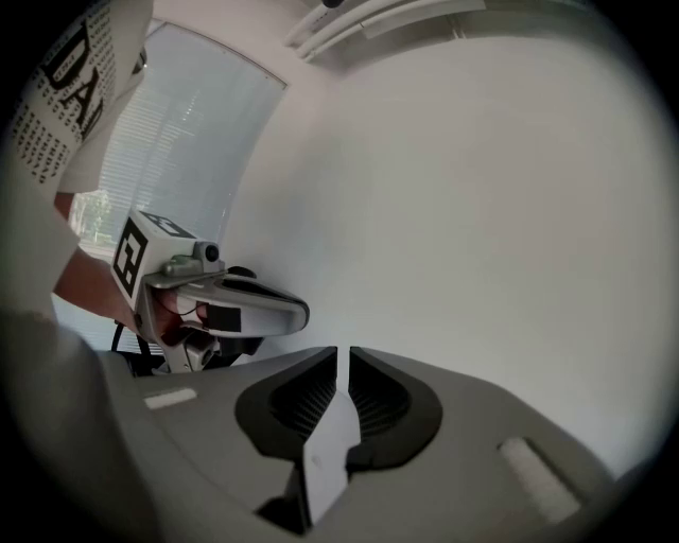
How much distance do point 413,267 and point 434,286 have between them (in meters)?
0.08

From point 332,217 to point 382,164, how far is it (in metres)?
0.28

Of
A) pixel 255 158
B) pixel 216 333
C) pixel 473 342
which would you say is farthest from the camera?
pixel 255 158

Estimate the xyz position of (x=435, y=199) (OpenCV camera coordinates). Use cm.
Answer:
(27.0, -19.5, 39.9)

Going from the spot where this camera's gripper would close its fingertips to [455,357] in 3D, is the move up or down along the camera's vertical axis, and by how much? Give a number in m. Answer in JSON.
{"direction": "down", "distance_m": 0.169}

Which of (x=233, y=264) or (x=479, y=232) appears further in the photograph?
(x=233, y=264)

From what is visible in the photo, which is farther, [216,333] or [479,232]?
[479,232]

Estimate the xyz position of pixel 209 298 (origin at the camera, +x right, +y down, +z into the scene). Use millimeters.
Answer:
(-97, 22, 99)

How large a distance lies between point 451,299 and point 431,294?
0.172 ft

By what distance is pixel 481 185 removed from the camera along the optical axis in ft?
1.05

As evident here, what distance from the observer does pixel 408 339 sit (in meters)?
0.40

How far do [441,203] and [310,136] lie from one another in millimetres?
903

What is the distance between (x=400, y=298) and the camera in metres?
0.43

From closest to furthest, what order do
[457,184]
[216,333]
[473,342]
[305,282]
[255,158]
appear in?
1. [216,333]
2. [473,342]
3. [457,184]
4. [305,282]
5. [255,158]

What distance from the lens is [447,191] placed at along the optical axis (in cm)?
37.9

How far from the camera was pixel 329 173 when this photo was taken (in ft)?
2.21

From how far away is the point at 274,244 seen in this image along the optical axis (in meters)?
0.83

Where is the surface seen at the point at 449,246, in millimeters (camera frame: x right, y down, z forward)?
(280, -56, 366)

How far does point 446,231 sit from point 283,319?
1.424 ft

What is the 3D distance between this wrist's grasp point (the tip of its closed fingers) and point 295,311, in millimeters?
40

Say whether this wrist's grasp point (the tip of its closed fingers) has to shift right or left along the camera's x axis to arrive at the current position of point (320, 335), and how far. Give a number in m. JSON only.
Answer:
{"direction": "left", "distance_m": 0.069}

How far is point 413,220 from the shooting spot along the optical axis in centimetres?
43.5

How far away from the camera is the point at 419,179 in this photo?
0.43 m

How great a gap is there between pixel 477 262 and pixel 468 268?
2.8cm

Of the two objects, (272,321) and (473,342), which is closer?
(272,321)

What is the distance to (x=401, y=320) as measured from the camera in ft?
1.37

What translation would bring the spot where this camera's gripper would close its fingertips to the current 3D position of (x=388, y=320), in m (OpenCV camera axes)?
(0.146, 0.099, 0.334)
